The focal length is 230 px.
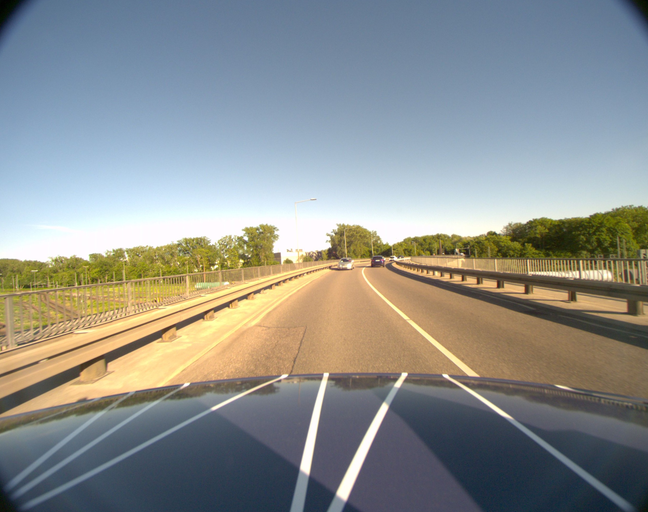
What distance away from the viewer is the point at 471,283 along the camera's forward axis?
11193mm

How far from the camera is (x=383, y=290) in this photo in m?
10.5

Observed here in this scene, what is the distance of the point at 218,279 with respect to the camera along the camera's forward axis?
11.3 metres

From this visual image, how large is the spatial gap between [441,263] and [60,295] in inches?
926

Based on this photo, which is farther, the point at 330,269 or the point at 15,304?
the point at 330,269

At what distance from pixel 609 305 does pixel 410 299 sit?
4.94 m

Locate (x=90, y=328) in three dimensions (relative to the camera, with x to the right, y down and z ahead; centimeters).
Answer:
(-544, 169, 544)

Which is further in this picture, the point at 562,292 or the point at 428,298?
the point at 428,298

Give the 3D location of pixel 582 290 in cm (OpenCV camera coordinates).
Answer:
(619, 82, 547)

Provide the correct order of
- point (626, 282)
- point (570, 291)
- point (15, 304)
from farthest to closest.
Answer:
point (626, 282)
point (570, 291)
point (15, 304)

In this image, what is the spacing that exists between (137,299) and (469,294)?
11.2m

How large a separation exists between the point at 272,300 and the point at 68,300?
5.16 m

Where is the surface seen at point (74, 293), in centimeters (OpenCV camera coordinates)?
(-551, 83, 519)

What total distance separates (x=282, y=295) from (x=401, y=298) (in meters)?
4.79

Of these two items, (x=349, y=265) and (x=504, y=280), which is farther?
(x=349, y=265)

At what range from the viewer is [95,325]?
5585 millimetres

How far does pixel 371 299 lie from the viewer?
8.53m

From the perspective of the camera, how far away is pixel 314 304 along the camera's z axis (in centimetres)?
806

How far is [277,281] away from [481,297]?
27.0 ft

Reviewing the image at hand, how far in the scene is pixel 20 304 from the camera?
4281 mm

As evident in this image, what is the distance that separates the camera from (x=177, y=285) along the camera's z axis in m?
8.50

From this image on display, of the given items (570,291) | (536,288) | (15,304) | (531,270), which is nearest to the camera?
(15,304)

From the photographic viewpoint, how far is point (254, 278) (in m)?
15.4
